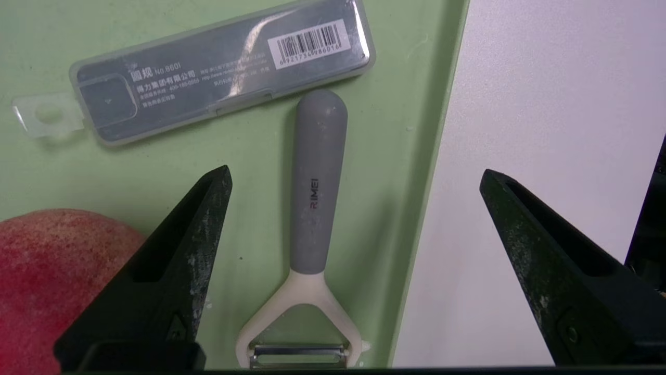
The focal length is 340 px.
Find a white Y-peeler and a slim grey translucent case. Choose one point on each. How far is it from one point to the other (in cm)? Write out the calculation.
White Y-peeler: at (320, 132), depth ≈ 14.4 cm
Slim grey translucent case: at (169, 82), depth ≈ 14.1 cm
Difference in the image plane ≈ 6.7 cm
Depth difference = 14.4 - 14.1 = 0.3 cm
Total distance = √(difference in the image plane² + depth difference²) = √(6.7² + 0.3²) = 6.7 cm
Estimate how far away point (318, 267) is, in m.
0.161
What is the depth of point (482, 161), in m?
0.179
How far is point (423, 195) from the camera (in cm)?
16.8
